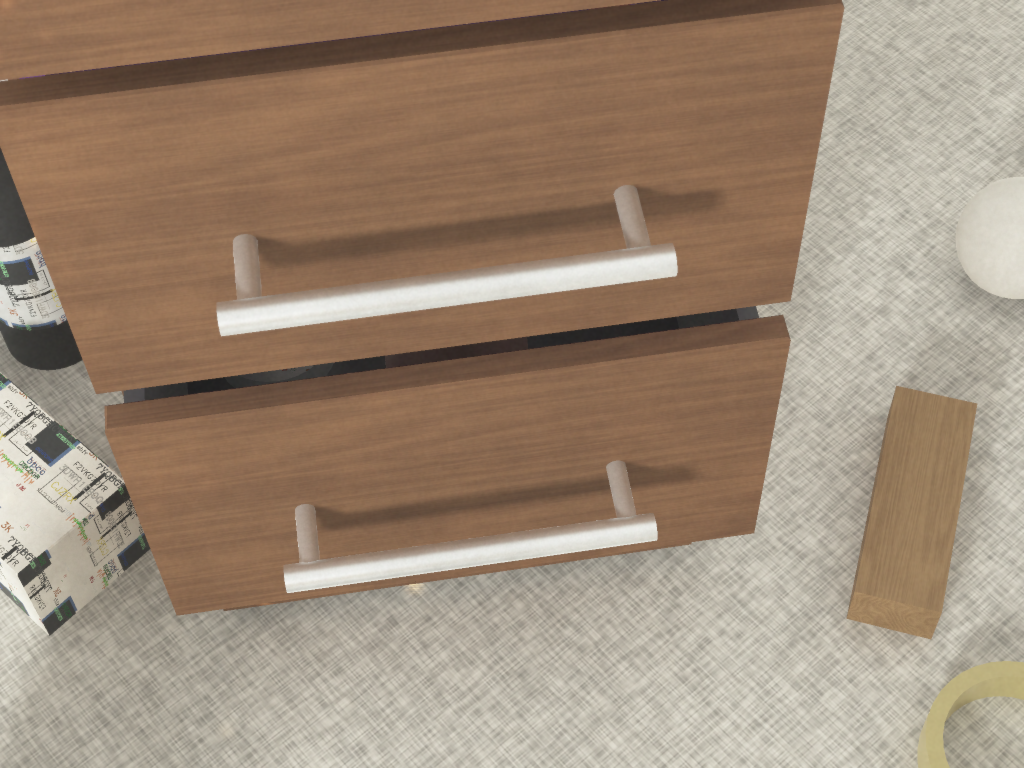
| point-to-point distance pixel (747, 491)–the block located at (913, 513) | 9 in |
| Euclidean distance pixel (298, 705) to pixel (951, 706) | 13 in |
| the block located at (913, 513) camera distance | 37 in |
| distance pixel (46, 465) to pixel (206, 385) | 6 in |
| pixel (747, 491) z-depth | 29 in |
